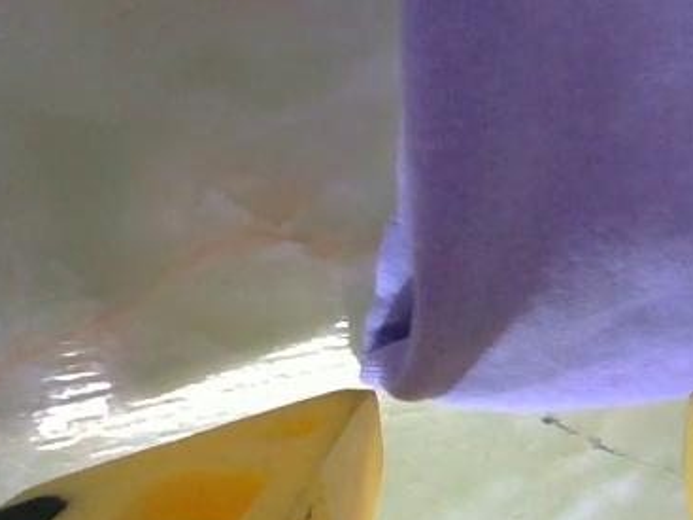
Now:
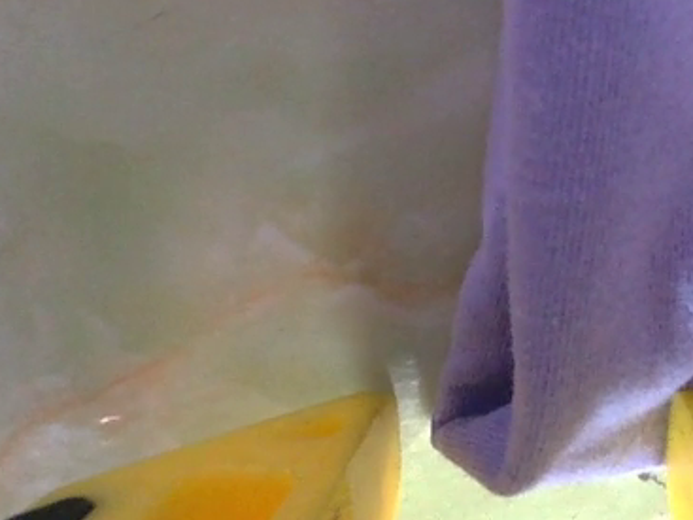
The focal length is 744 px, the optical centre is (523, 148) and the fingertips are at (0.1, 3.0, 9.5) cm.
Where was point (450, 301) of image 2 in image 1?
[371, 258]
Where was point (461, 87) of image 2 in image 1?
[376, 76]
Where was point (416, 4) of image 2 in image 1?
[338, 7]
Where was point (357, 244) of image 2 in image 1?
[291, 208]
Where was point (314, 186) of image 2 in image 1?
[254, 158]
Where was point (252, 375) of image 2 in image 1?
[201, 322]
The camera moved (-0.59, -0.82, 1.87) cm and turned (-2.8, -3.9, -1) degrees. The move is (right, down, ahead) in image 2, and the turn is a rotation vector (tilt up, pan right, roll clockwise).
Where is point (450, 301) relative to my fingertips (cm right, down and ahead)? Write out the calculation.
Same point in image 1: (371, 258)
Lens distortion: small
Corrected for the turn = (371, 258) rotated by (2.8, 3.9, 1) degrees = (422, 218)
Disparity in y = 218 - 301 = -83 px
Pixels from centre = 218 - 148 = 70 px
Depth = (focal length * move down - pixels from centre * move ahead) / disparity = (744 * (-0.82) - 70 * 1.87) / (-83) = (-610.08 - 130.9) / (-83) = -740.98 / (-83) = 8.9 cm
Right of the camera = (x - centre x) * depth / focal length = (450 - 523) * 8.9 / 744 = -0.9 cm
Down from the camera = (y - centre y) * depth / focal length = (301 - 148) * 8.9 / 744 = 1.8 cm
Offset = (right, down, depth) - fingertips = (-0.9, 1.8, 8.9) - (0.1, 3.0, 9.5) = (-1.0, -1.2, -0.6) cm
Would closing now pinch that exact spot? maybe
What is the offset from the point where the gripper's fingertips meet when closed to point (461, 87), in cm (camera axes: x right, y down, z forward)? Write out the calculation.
Same point in image 1: (376, 76)
Lens distortion: small
Corrected for the turn = (376, 76) rotated by (2.8, 3.9, 1) degrees = (429, 38)
Disparity in y = 38 - 87 = -49 px
Pixels from centre = 38 - 148 = -110 px
Depth = (focal length * move down - pixels from centre * move ahead) / disparity = (744 * (-0.82) - (-110) * 1.87) / (-49) = (-610.08 - (-205.7)) / (-49) = -404.38 / (-49) = 8.3 cm
Right of the camera = (x - centre x) * depth / focal length = (461 - 523) * 8.3 / 744 = -0.7 cm
Down from the camera = (y - centre y) * depth / focal length = (87 - 148) * 8.3 / 744 = -0.7 cm
Offset = (right, down, depth) - fingertips = (-0.7, -0.7, 8.3) - (0.1, 3.0, 9.5) = (-0.8, -3.7, -1.2) cm
Would closing now pinch that exact spot? no
